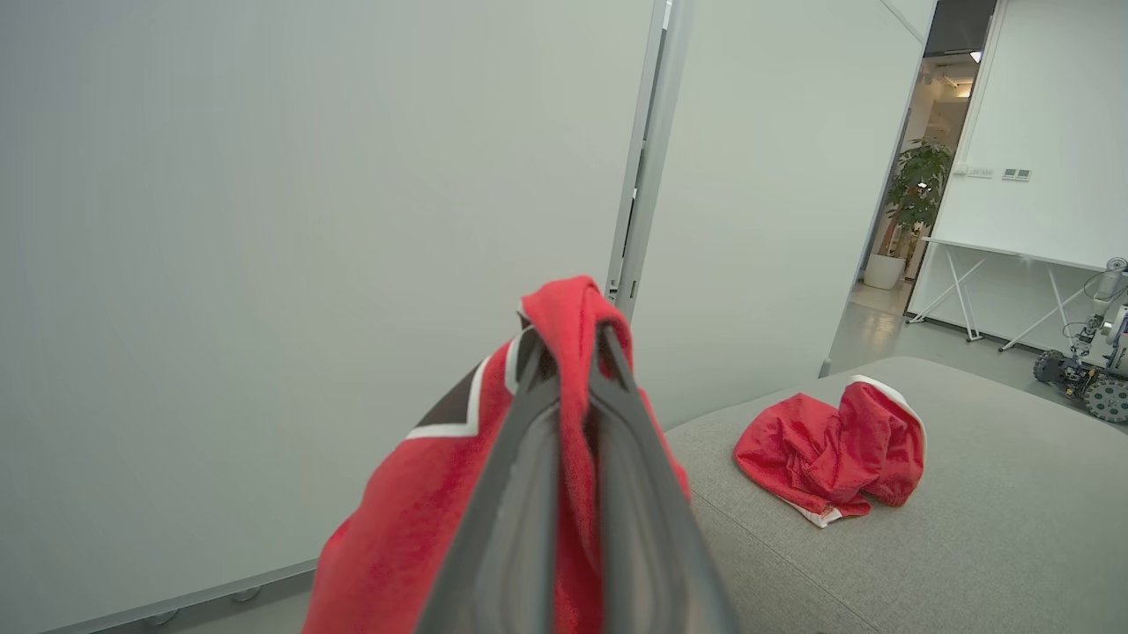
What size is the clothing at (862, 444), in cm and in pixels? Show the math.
Physical span ≈ 19.3 cm
Edge pixels: (754, 480), (922, 426)
Span in the image = sqrt((922 - 754)^2 + (480 - 426)^2) = 176 px
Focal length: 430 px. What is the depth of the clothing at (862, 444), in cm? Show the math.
Depth = focal length * physical span / span in the image = 430 * 19.3 / 176 = 47.2 cm
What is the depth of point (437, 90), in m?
0.523
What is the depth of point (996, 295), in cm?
313.6
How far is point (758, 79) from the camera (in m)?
0.846
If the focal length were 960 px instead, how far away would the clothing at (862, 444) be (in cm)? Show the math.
Depth = focal length * physical span / span in the image = 960 * 19.3 / 176 = 105.3 cm
